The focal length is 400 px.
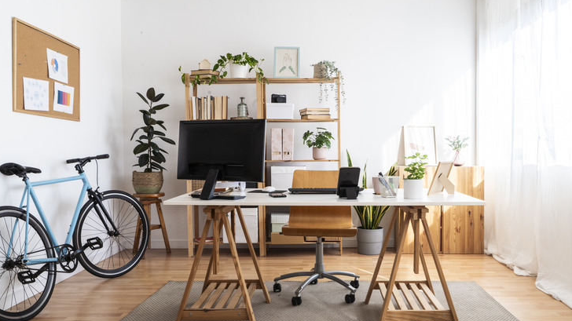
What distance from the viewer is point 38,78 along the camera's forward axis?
9.76 feet

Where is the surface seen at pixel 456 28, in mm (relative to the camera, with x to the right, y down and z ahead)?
(1783, -1383, 4188)

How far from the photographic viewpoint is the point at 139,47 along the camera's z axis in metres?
4.30

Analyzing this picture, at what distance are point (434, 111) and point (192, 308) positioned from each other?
3183 millimetres

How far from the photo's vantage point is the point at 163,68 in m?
4.30

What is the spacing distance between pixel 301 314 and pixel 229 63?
8.27 feet

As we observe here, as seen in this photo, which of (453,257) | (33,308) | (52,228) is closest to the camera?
(33,308)

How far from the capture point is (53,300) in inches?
109

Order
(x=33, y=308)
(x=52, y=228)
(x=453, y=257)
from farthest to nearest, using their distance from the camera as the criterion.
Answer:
(x=453, y=257) → (x=52, y=228) → (x=33, y=308)

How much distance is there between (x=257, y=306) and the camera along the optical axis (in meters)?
2.60

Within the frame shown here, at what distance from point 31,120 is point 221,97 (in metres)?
1.61

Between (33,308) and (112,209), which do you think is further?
(112,209)

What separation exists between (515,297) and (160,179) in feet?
10.3

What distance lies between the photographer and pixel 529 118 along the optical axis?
319 centimetres

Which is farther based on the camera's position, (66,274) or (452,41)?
(452,41)

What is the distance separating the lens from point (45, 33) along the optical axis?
3051 millimetres

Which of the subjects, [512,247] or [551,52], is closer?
[551,52]

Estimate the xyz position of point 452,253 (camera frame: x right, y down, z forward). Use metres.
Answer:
(1.62, 0.91, 3.89)

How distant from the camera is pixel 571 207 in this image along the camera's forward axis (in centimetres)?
266

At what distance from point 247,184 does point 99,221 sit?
1.43 meters

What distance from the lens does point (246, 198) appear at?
2341 millimetres

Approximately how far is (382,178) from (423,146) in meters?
1.98

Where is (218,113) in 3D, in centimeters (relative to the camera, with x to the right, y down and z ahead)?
(-65, -46, 391)
